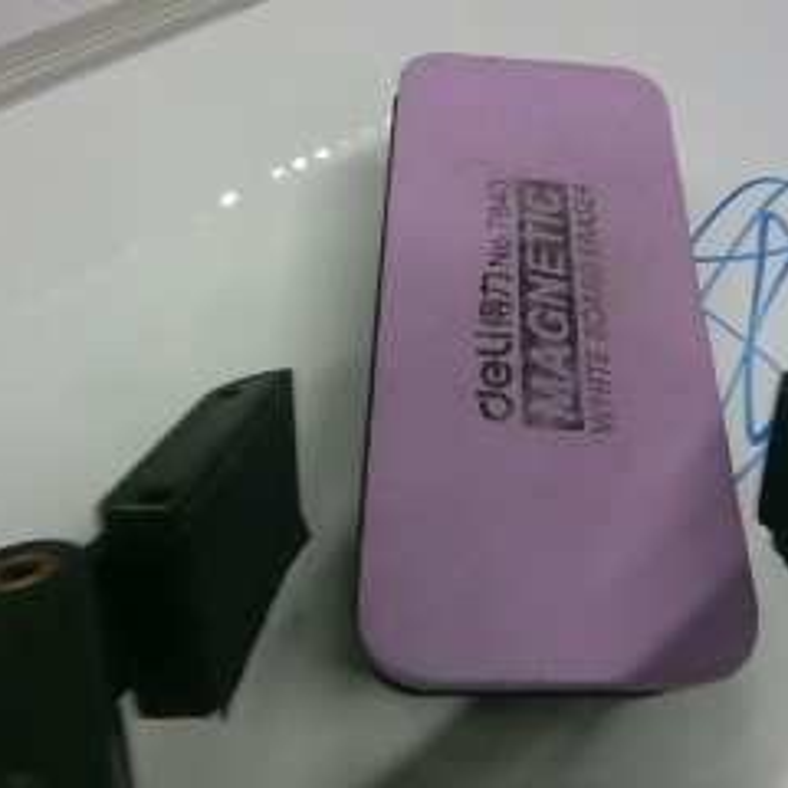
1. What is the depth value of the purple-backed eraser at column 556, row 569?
80 mm
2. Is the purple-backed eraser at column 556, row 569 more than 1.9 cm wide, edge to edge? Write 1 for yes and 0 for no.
1
